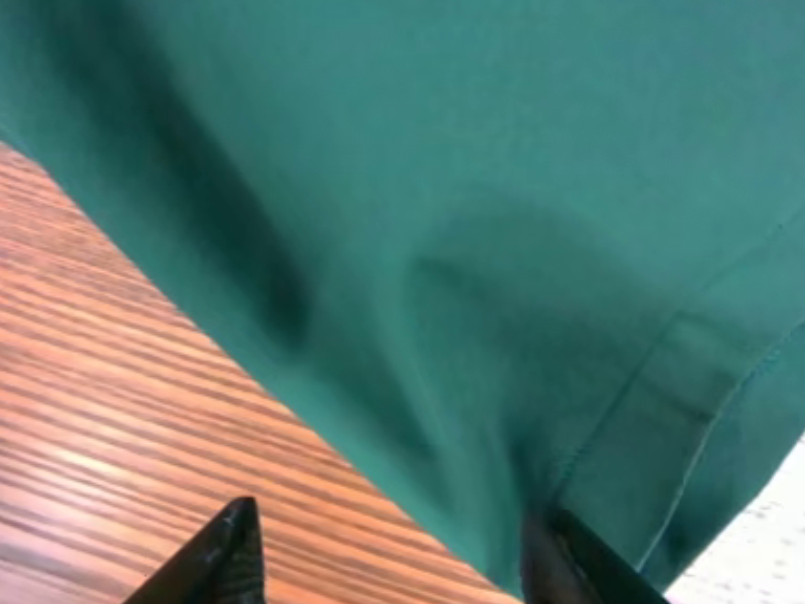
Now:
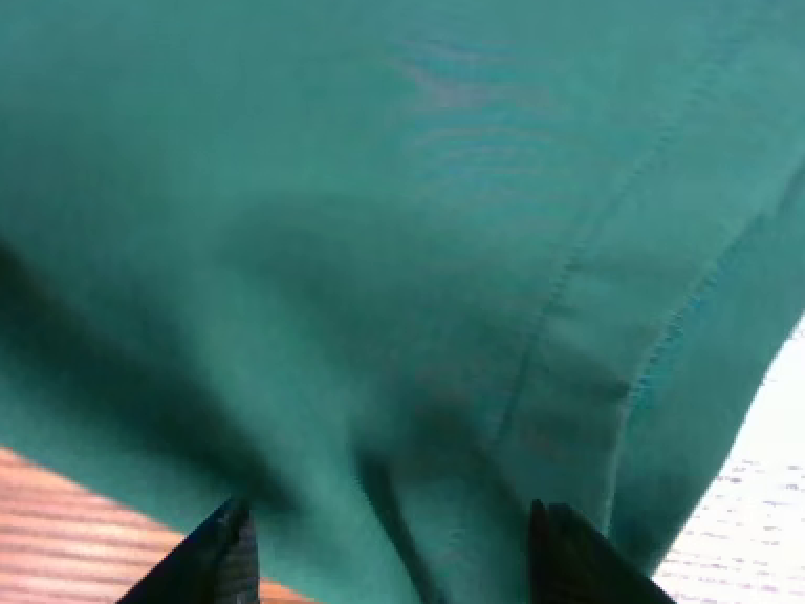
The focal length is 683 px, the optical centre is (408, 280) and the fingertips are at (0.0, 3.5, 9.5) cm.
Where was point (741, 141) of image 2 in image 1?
out of view
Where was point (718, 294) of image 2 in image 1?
[785, 358]
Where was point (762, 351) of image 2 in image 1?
out of view
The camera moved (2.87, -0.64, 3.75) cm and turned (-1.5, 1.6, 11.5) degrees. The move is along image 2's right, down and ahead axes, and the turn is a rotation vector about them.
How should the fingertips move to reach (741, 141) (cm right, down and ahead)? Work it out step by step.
Match in image 1: out of view, so can't triangulate
Depth ≈ 11.7 cm
Right of the camera = (x − centre x) × depth / focal length = (741 − 408) × 11.7 / 683 = 5.7 cm
Down from the camera = (y − centre y) × depth / focal length = (141 − 280) × 11.7 / 683 = -2.4 cm
From the fingertips = (right, down, depth) − fingertips = (5.7, -2.4, 11.7) − (0.0, 3.5, 9.5) = (5.7, -5.9, 2.2) cm
Between the fingers? no
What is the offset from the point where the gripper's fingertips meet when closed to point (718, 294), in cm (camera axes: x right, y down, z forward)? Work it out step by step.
Match in image 1: (785, 358)
Lens distortion: small
Corrected for the turn = (785, 358) rotated by (1.5, -1.6, -11.5) degrees = (766, 266)
Disparity in x = 766 − 718 = 48 px
Pixels from centre = 766 − 408 = 358 px
Depth = (focal length × move right − pixels from centre × move ahead) / disparity = (683 × 2.87 − 358 × 3.75) / 48 = (1960.21 − 1342.5) / 48 = 617.71 / 48 = 12.9 cm
Right of the camera = (x − centre x) × depth / focal length = (718 − 408) × 12.9 / 683 = 5.9 cm
Down from the camera = (y − centre y) × depth / focal length = (294 − 280) × 12.9 / 683 = 0.3 cm
From the fingertips = (right, down, depth) − fingertips = (5.9, 0.3, 12.9) − (0.0, 3.5, 9.5) = (5.9, -3.2, 3.4) cm
Between the fingers? no
